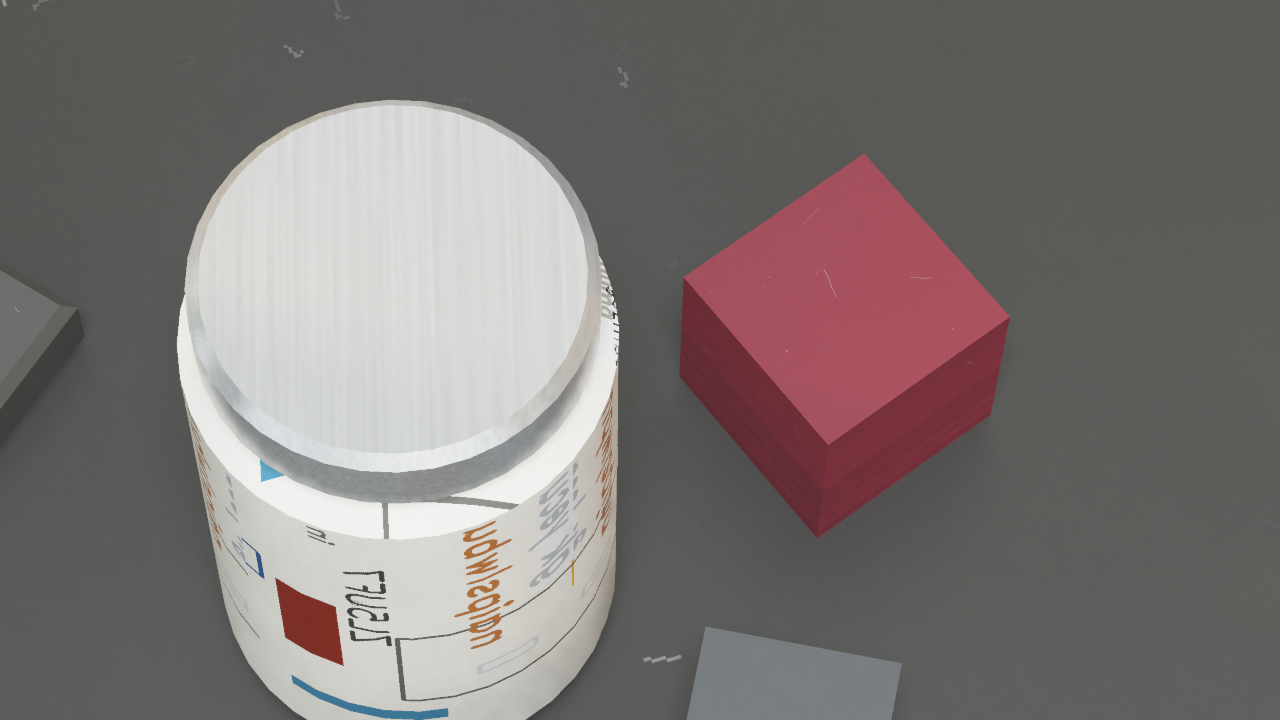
Looking from the camera, how much further away is the spot at 1146,140 than the jar at 405,415? Roughly is fine. Answer in a sentence.
Relative to the camera, the spot at 1146,140 is deeper than the jar at 405,415 by 6 inches.
Estimate depth: the cube at 841,344. Roughly is fine. Answer in a sentence.
The camera sees the cube at 841,344 at a depth of 28 inches.
The spot at 358,694 is less than 67 inches from camera, true?
Yes.
What's the range from the camera to the spot at 503,197? Roughly is fine. Answer in a sentence.
From where the picture was taken, the spot at 503,197 is about 25 inches away.
The spot at 814,376 closer than 55 inches to the lens?
Yes.
What's the z-distance of the spot at 470,217 from the camera? Roughly is fine. Answer in a sentence.
Seen from the camera, the spot at 470,217 lies at a depth of 25 inches.
How far from the camera would you say the spot at 430,644 is? Roughly is fine. Answer in a sentence.
The spot at 430,644 sits 27 inches from the camera.
what is distance of the spot at 488,159 to the camera
Roughly is fine. Answer in a sentence.
The z-distance from the camera to the spot at 488,159 is 25 inches.
